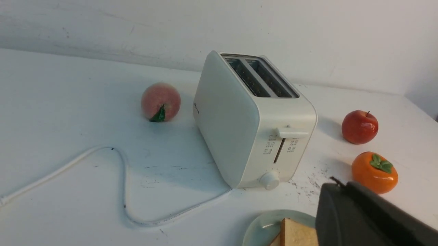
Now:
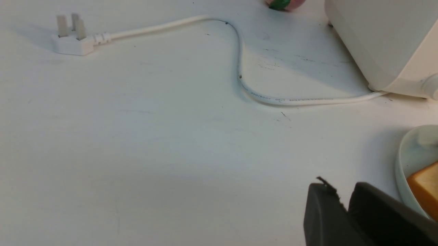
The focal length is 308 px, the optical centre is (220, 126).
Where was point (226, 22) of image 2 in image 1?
[112, 148]
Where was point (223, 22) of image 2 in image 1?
[109, 148]
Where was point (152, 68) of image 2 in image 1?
[48, 219]
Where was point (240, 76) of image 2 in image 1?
[124, 206]
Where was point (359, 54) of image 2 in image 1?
[218, 159]
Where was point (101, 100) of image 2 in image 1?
out of view
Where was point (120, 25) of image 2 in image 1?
[16, 179]
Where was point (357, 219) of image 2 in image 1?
on the gripper
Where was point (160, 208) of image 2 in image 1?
out of view
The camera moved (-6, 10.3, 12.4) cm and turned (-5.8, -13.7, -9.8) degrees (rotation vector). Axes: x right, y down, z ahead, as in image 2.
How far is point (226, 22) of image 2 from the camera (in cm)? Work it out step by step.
In image 1: (112, 148)
Lens distortion: small
Without the rotation = (112, 148) rotated by (5.8, 13.7, 9.8) degrees = (190, 105)
Parallax in y = 105 - 22 = 83 px
Pixels from centre = 105 - 126 = -21 px
Depth = (focal length · move down - pixels from centre · move ahead) / parallax = (308 · 10.3 - (-21) · 12.4) / 83 = (3172.4 - (-260.4)) / 83 = 3432.8 / 83 = 41.4 cm
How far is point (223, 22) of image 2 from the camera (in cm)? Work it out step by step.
In image 1: (109, 148)
Lens distortion: small
Without the rotation = (109, 148) rotated by (5.8, 13.7, 9.8) degrees = (187, 104)
Parallax in y = 104 - 22 = 82 px
Pixels from centre = 104 - 126 = -22 px
Depth = (focal length · move down - pixels from centre · move ahead) / parallax = (308 · 10.3 - (-22) · 12.4) / 82 = (3172.4 - (-272.8)) / 82 = 3445.2 / 82 = 42.0 cm
